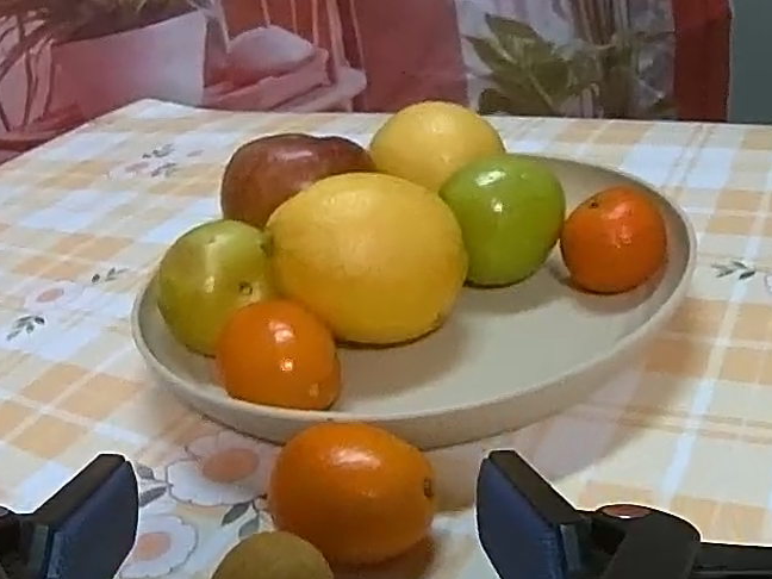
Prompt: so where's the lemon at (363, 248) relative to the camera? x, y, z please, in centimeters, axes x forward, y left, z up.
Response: (26.9, -1.7, 0.4)

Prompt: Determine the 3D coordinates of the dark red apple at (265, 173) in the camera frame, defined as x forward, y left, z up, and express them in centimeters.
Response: (32.7, 1.5, 3.2)

